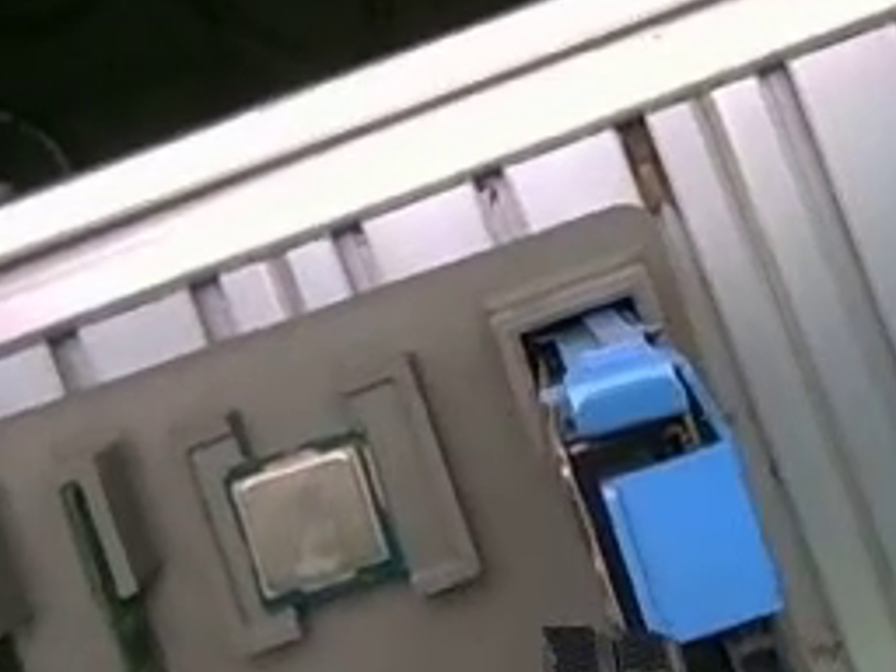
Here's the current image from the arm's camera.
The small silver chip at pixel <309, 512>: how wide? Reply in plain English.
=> Close to 0.033 metres.
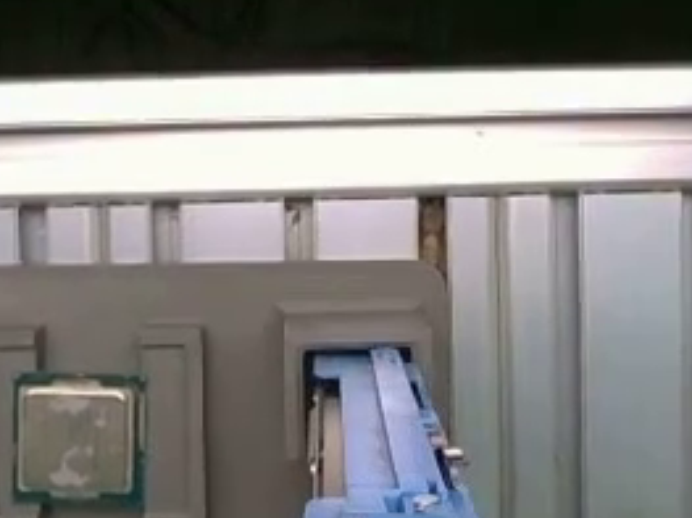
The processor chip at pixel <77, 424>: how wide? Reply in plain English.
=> Close to 0.034 metres.
